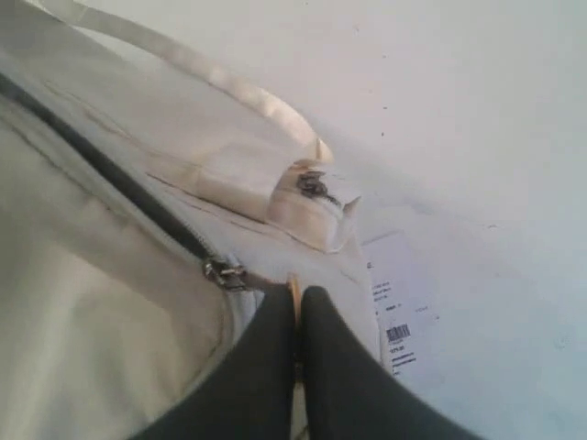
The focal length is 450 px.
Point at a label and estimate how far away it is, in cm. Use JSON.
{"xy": [402, 292], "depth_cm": 33.6}
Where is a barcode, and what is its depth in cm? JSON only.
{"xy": [398, 332], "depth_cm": 32.9}
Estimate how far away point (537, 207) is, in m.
0.344
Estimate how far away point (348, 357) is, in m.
0.082
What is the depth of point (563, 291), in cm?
33.0
